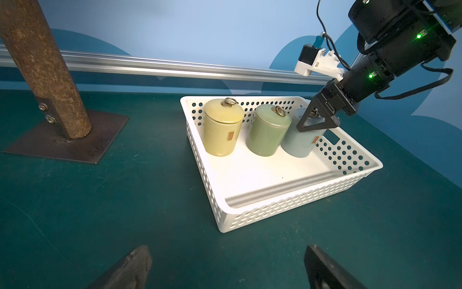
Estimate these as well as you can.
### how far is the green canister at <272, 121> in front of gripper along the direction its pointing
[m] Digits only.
0.247

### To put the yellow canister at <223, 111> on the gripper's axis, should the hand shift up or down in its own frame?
up

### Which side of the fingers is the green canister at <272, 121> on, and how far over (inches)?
right by 3.4

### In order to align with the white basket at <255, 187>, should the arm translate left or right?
right

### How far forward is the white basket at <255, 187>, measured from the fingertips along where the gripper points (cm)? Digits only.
18.7

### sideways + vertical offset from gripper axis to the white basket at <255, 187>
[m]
right by 0.053, then down by 0.099

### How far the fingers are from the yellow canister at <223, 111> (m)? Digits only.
0.237

